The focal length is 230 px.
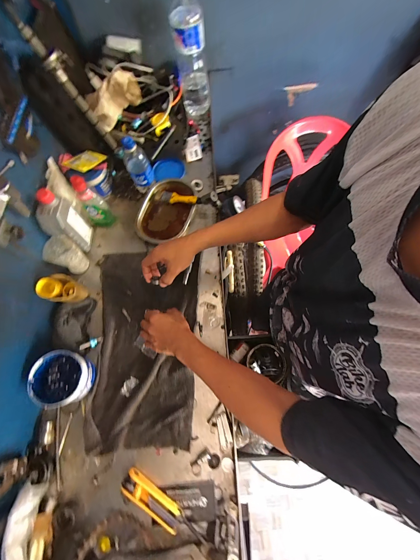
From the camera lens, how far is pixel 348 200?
0.837 feet

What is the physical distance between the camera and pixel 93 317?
0.601 m

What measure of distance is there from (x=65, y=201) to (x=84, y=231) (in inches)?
4.55

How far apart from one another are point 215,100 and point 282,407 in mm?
1027

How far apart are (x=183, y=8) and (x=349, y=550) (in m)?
2.170

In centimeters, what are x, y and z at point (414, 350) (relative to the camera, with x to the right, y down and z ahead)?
(15.8, 5.5, 17.9)

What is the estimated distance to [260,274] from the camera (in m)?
0.872

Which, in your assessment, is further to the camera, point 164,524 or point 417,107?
point 164,524

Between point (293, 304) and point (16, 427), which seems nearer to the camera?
point (293, 304)

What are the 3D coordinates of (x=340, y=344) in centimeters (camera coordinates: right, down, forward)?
(14.6, 7.2, 26.0)

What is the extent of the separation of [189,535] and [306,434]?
37.2 cm

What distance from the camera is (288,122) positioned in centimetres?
108.8

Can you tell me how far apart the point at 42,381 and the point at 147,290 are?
297mm

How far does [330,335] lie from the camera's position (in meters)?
0.280

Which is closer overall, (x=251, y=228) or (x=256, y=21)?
(x=251, y=228)

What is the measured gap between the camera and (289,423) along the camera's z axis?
0.995ft

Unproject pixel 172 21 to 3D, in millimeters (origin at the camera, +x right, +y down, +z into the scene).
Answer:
(-108, -747, 670)

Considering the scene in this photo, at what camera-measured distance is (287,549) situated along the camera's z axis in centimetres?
105.4

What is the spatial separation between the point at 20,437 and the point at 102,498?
0.677 feet

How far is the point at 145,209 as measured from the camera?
0.697 metres

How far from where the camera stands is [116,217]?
0.727 m

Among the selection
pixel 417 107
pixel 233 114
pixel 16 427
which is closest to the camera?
pixel 417 107

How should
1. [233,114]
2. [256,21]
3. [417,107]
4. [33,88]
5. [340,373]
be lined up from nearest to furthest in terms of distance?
1. [417,107]
2. [340,373]
3. [33,88]
4. [256,21]
5. [233,114]
